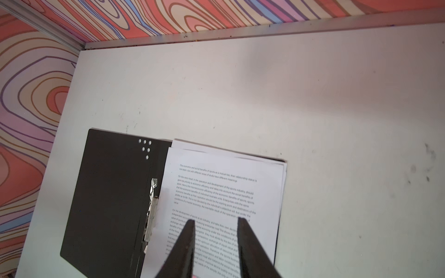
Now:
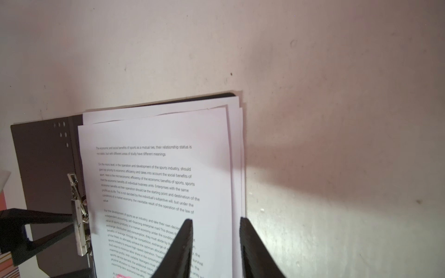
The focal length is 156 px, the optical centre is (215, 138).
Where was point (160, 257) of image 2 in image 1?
[213, 250]
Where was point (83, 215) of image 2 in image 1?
[153, 210]
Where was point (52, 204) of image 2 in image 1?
[113, 197]
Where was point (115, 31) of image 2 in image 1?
[218, 103]
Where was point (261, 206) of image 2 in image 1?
[295, 223]
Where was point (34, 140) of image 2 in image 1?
[114, 145]
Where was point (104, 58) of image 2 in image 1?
[205, 114]
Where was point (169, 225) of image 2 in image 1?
[228, 227]
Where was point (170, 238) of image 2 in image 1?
[226, 237]
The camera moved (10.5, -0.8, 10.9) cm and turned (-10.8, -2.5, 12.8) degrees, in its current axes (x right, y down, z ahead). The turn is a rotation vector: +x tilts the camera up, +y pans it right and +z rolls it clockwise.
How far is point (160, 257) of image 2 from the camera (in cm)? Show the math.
In image 1: (213, 250)
Lens distortion: small, but non-square pixels can throw off triangulation
Depth by eye ≈ 17.6 cm
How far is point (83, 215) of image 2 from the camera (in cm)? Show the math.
In image 1: (153, 210)
Lens distortion: small
With the camera's turn undone = (153, 210) rotated by (10.8, 2.5, -12.8) degrees = (178, 186)
Shift in x = 178 − 83 = 95 px
Pixels from centre = 178 − 215 = -37 px
Depth = (focal length × move right − pixels from centre × move ahead) / shift = (156 × 10.5 − (-37) × 10.9) / 95 = (1638 − (-403.3)) / 95 = 2041.3 / 95 = 21.5 cm
